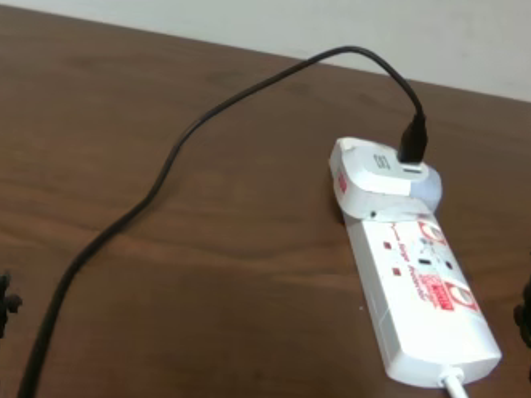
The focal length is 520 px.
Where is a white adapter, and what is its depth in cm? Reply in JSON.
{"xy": [437, 342], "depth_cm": 27.0}
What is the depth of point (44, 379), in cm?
24.0
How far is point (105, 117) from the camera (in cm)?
43.7
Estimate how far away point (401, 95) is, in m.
0.579
